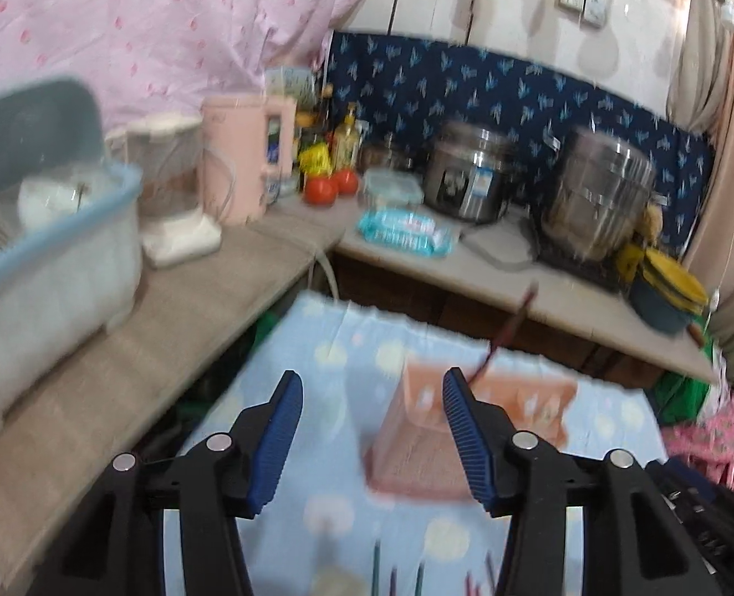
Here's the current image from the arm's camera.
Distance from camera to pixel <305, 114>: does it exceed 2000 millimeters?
Nope.
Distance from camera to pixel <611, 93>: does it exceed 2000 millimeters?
Nope.
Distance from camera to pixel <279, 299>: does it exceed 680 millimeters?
Nope.
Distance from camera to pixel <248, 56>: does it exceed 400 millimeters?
Yep.
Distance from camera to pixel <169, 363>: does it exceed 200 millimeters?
Yep.
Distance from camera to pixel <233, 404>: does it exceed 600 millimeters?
Nope.
